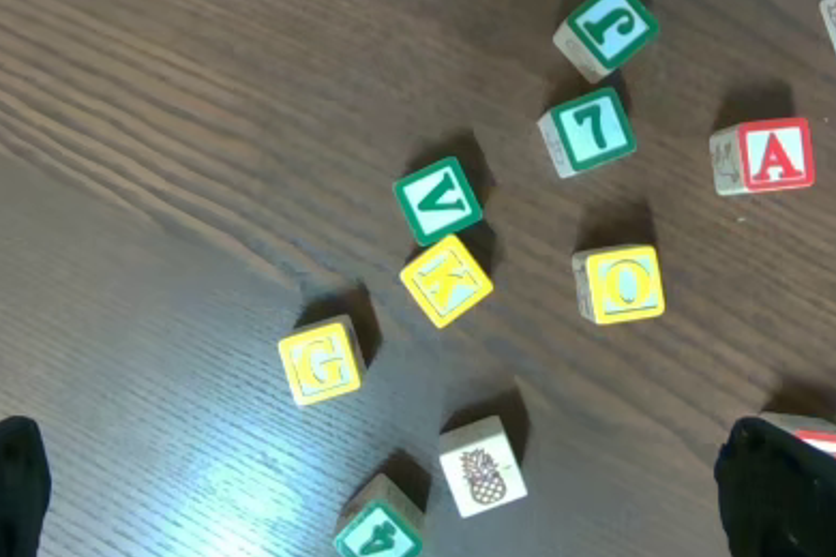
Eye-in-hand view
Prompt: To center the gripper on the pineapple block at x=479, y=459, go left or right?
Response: right

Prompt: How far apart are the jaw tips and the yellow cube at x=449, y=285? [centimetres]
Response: 20.7

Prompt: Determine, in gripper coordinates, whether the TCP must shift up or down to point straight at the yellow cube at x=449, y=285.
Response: down

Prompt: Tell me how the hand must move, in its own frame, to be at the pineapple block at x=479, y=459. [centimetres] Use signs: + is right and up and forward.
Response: 4.4, -15.3, 14.9

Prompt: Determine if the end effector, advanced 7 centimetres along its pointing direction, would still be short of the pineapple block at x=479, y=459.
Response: Yes.

